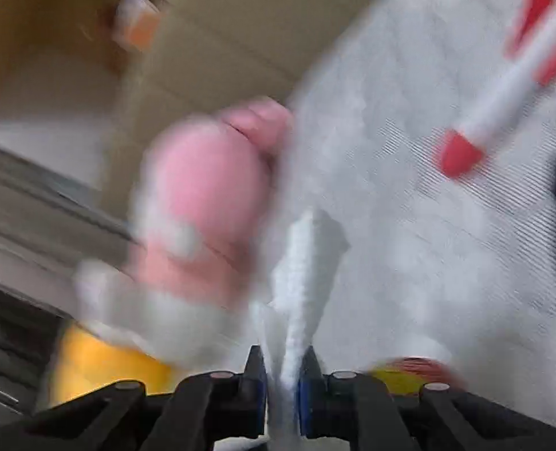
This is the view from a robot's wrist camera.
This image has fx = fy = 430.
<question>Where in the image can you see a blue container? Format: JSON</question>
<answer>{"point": null}</answer>
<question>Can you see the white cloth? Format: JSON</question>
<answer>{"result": true}</answer>
